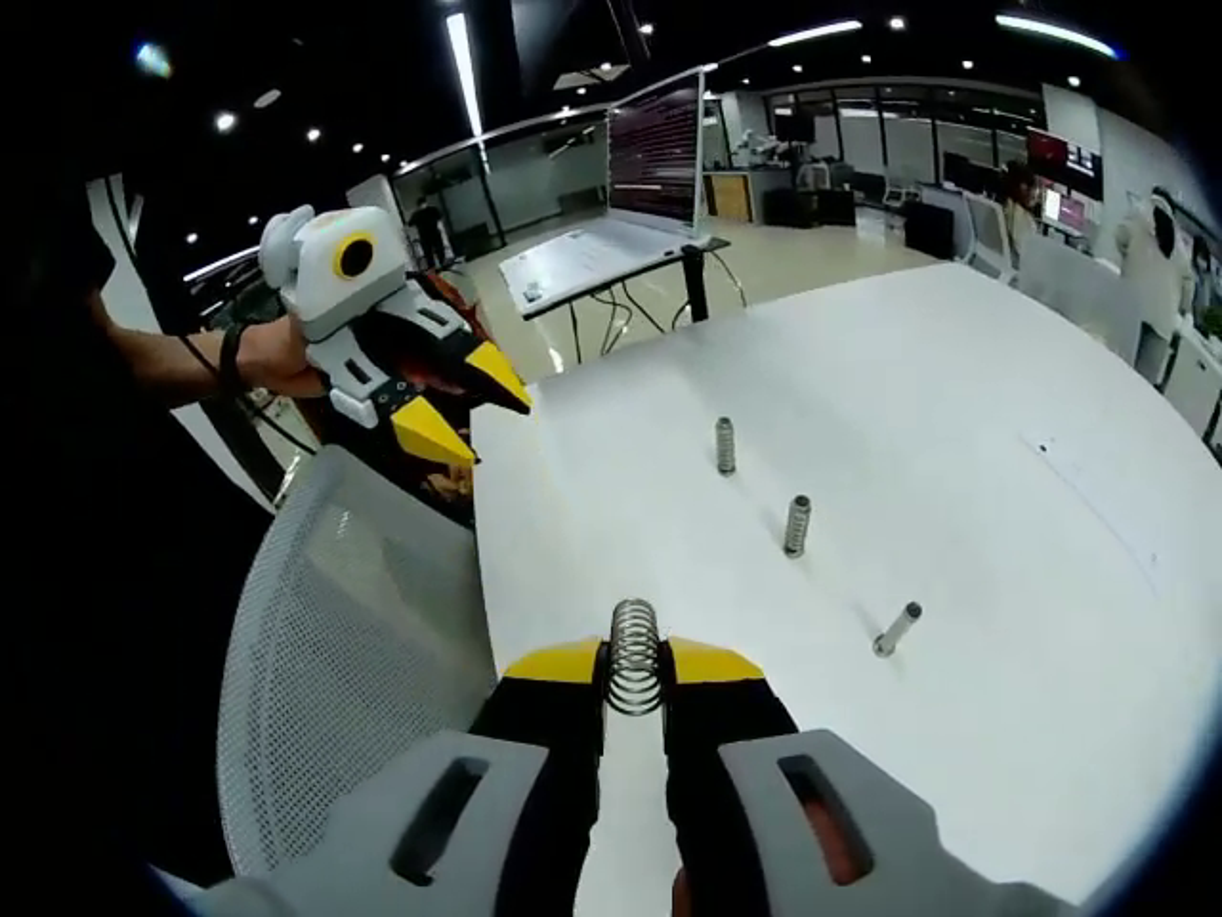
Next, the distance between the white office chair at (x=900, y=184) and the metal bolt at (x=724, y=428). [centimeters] 547.7cm
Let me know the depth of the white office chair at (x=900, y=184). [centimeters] 312.7cm
